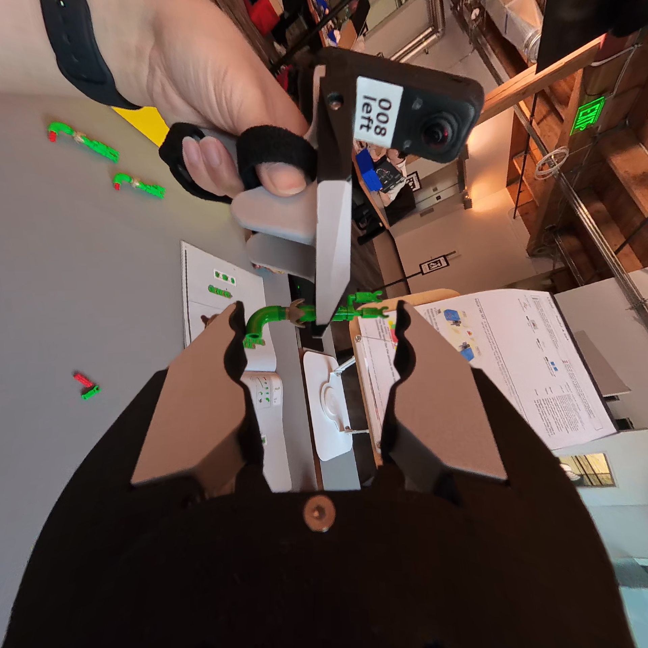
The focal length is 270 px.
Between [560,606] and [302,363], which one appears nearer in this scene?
[560,606]

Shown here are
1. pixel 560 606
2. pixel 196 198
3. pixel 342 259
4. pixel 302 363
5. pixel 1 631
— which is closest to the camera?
pixel 560 606

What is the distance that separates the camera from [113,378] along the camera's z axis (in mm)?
277

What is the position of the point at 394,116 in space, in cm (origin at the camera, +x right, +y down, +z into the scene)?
(4.7, -13.7, 18.0)

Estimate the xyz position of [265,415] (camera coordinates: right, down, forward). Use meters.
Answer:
(-0.095, 0.148, 0.439)

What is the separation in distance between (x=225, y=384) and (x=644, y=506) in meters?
5.082

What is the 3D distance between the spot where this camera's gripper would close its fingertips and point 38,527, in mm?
275

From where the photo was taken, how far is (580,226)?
16.393ft

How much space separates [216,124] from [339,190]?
0.279 feet

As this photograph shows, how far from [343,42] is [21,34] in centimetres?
381.1

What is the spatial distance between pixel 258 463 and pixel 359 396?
2318mm

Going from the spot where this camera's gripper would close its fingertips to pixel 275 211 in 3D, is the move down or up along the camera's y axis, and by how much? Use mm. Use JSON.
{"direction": "up", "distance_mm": 41}

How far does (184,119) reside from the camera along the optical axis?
15.9cm

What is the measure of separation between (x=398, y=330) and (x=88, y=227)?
0.360m

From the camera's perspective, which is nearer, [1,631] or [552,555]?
[552,555]

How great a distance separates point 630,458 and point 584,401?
4.099 meters

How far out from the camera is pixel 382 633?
0.038 m

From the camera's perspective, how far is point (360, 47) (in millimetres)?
2818

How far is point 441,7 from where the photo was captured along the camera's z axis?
196.76 inches

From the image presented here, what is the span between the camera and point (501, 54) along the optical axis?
15.484 ft

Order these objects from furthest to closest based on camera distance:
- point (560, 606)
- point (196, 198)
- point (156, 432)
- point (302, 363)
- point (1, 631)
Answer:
point (302, 363) → point (196, 198) → point (1, 631) → point (156, 432) → point (560, 606)

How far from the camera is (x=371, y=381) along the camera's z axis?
0.501 meters

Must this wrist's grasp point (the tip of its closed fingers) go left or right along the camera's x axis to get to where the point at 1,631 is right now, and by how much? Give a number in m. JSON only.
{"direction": "left", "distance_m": 0.209}

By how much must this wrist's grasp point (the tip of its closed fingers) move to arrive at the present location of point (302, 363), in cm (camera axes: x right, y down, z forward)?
(-4.5, 9.9, 44.0)

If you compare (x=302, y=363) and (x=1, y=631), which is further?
(x=302, y=363)

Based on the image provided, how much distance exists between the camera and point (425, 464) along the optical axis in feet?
0.213

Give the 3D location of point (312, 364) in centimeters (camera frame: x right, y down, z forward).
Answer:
(-2.7, 9.2, 61.2)
